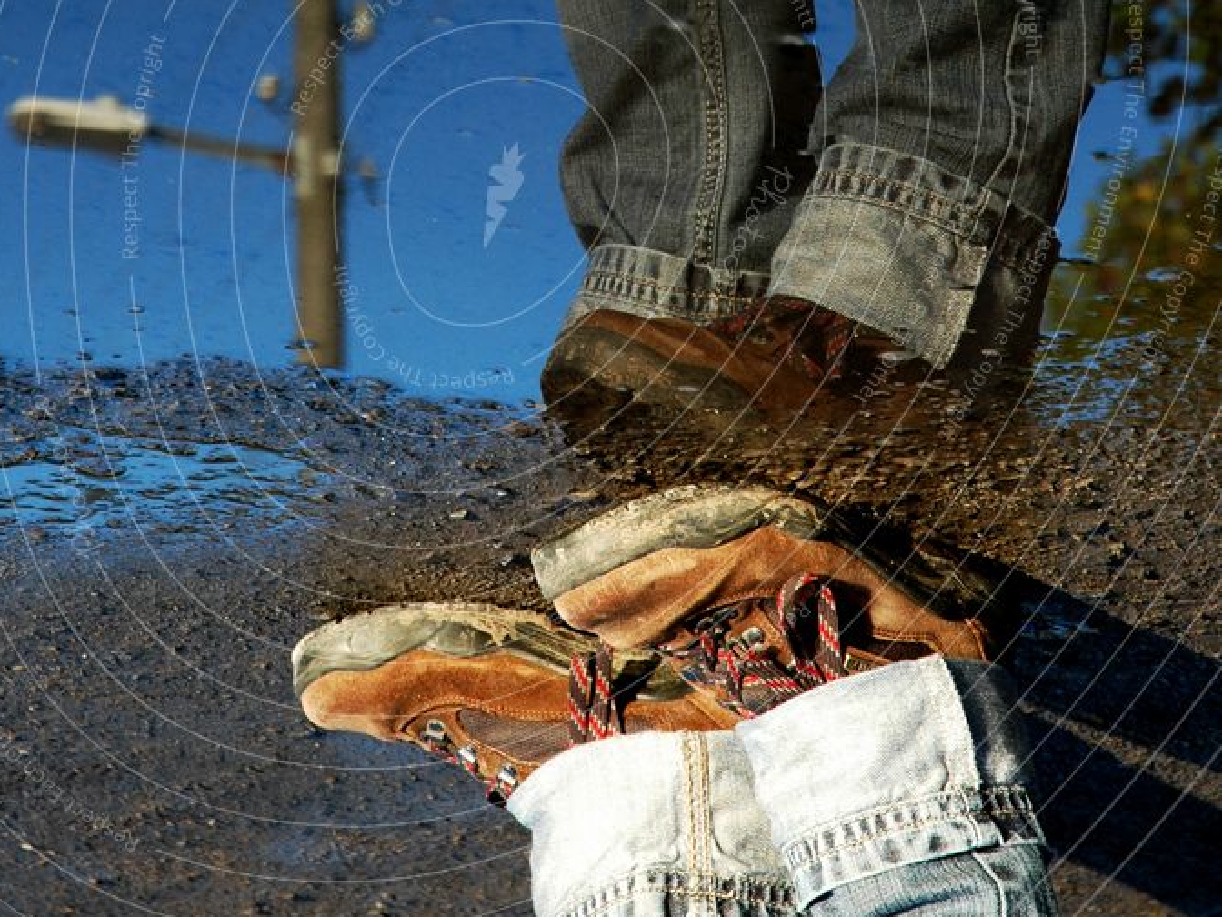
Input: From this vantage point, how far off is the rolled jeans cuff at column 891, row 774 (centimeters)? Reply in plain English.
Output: Approximately 135 cm.
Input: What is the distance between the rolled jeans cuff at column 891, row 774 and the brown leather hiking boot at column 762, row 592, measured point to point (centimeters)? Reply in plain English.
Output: Best guess: 12 cm.
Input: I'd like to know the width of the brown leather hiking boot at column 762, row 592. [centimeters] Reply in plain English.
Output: Probably around 12 cm.
